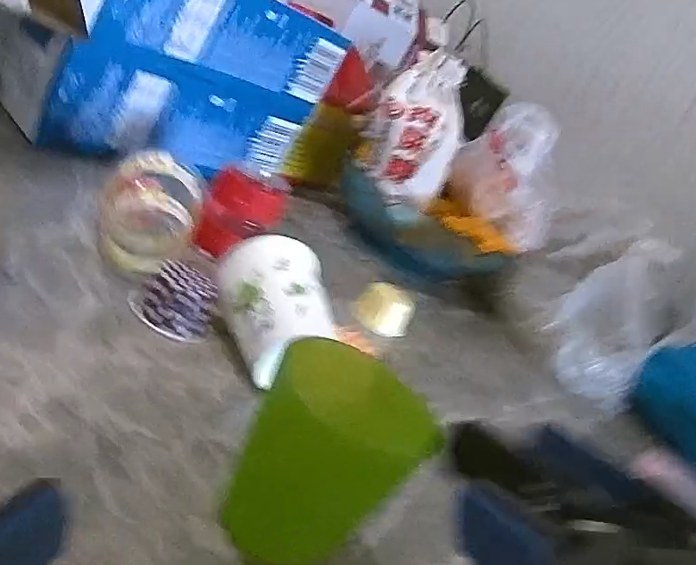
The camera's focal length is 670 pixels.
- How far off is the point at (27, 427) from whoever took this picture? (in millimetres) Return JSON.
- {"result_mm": 255}
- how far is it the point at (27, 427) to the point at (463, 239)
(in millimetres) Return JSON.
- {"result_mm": 545}
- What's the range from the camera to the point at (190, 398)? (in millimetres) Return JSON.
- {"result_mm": 340}
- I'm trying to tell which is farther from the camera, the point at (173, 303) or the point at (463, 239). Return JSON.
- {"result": "point at (463, 239)"}
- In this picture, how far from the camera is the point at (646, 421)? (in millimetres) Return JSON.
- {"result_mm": 766}
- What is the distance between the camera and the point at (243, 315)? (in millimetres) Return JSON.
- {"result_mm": 384}
